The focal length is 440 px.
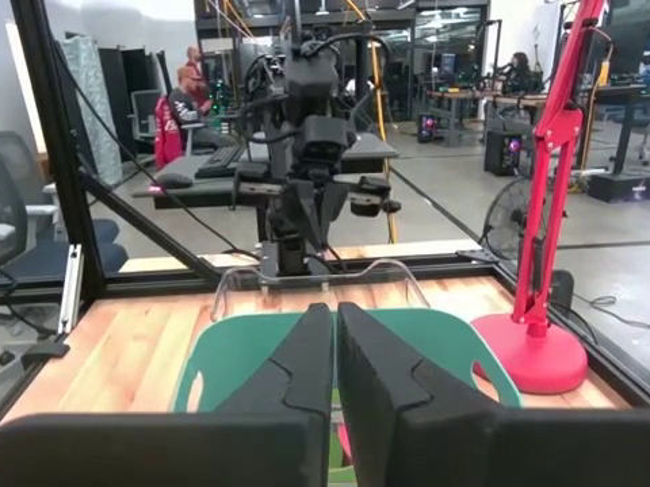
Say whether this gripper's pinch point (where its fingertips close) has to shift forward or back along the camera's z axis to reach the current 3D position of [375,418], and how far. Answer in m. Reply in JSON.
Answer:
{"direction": "back", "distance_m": 0.037}

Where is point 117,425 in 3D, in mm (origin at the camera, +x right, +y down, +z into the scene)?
(-16, 14, 33)

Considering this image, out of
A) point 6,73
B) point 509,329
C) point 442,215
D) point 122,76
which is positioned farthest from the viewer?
point 122,76

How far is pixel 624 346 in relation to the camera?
2.150 metres

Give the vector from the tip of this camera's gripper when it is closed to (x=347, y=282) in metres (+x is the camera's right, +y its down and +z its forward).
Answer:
(0.037, 0.051, 0.696)

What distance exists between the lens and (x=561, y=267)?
9.822 feet

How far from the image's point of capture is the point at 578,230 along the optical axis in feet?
11.771

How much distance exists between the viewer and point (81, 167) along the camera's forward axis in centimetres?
68.8

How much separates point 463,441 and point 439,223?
12.912 feet

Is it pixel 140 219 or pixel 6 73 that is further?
pixel 6 73

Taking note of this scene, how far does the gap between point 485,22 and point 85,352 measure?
637.2 centimetres

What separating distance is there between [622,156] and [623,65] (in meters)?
0.836

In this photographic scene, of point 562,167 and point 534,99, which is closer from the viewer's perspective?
point 562,167

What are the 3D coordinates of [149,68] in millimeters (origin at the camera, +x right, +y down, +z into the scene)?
(-2364, -2362, 5712)

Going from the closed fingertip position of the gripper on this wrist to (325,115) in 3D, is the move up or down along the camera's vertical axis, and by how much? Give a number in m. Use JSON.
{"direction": "up", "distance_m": 0.168}

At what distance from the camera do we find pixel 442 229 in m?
3.709

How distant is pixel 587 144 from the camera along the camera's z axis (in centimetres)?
464.4

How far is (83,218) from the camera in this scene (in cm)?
71.2

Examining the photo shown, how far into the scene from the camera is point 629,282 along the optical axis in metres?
2.768

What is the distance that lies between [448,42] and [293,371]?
22.006ft

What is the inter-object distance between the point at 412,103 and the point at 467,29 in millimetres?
1156

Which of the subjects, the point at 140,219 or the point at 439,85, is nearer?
the point at 140,219

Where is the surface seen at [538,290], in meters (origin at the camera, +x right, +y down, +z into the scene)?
(0.262, 0.058, 0.559)

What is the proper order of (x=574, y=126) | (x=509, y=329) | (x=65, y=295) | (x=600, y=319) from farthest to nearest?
(x=600, y=319) > (x=65, y=295) > (x=509, y=329) > (x=574, y=126)

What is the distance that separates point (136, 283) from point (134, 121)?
588.5 centimetres

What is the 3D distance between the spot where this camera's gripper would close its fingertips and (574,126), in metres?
0.485

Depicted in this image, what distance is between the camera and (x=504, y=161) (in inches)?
214.30
